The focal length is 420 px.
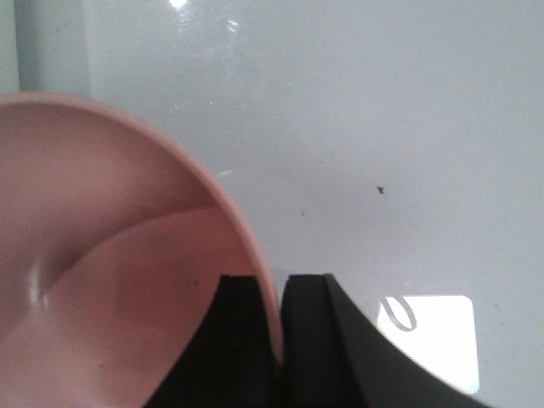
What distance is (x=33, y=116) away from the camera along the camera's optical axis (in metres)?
0.131

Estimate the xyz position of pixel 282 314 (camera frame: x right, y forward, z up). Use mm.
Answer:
(3, 100, -29)

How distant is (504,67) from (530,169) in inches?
2.12

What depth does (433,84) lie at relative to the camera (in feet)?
0.727

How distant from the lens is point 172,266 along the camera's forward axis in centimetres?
16.0

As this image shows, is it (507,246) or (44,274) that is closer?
(44,274)

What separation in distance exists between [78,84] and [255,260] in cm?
15.0

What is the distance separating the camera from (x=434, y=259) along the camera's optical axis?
0.714 ft

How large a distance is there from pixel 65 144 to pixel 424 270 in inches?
6.96

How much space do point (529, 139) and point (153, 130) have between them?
19.9 centimetres

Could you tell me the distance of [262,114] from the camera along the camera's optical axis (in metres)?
0.233

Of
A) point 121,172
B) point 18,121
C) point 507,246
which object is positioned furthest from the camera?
point 507,246

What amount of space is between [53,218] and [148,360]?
64 millimetres

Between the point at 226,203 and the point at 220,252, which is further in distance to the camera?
the point at 226,203

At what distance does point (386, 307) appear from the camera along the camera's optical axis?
220 millimetres

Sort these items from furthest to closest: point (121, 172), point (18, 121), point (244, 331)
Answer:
point (121, 172) → point (18, 121) → point (244, 331)

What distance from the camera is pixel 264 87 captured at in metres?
0.234

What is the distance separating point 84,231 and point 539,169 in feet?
0.703

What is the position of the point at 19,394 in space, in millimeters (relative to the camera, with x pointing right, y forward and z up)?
(-87, 146, -70)

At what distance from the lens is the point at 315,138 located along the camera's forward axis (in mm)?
229

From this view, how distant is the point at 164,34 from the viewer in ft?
0.801

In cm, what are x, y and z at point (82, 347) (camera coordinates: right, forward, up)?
(-7.1, 16.1, -5.8)

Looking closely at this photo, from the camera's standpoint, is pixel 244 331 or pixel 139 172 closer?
pixel 244 331
